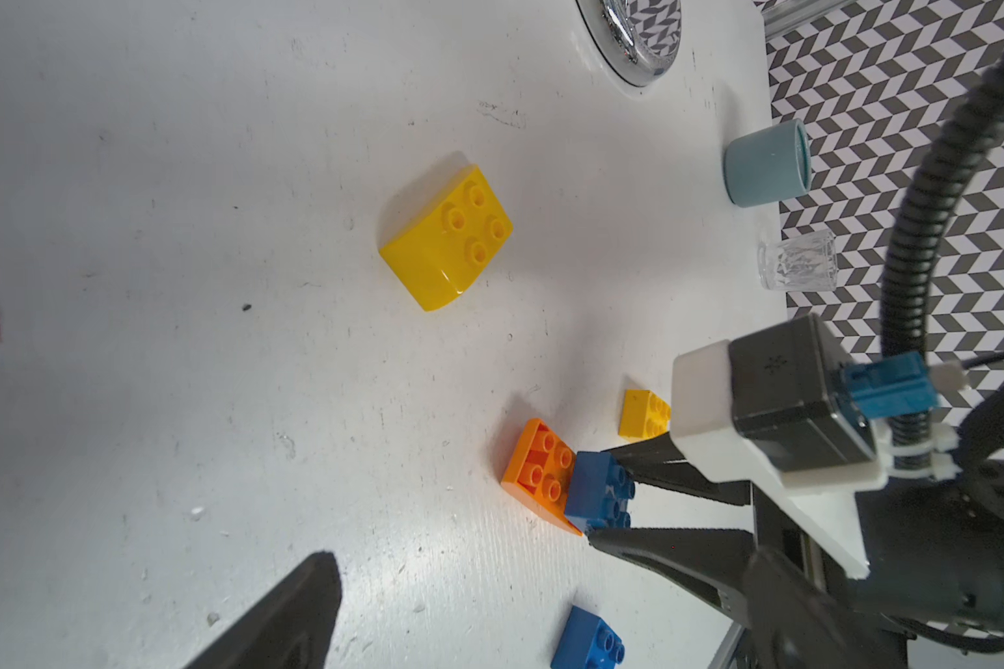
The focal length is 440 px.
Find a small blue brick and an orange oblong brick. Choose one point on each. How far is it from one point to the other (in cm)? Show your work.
Small blue brick: at (602, 485), depth ≈ 21.9 cm
Orange oblong brick: at (541, 464), depth ≈ 21.7 cm
Difference across the image ≈ 3.2 cm
Depth difference = 21.9 - 21.7 = 0.2 cm
Distance = sqrt(difference across the image^2 + depth difference^2) = sqrt(3.2^2 + 0.2^2) = 3.2 cm
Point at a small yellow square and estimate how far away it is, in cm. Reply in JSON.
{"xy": [645, 412], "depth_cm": 29.8}
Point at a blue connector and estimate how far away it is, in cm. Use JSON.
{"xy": [888, 385], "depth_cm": 11.4}
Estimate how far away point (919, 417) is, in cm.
12.6
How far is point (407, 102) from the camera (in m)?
0.197
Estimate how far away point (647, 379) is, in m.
0.339
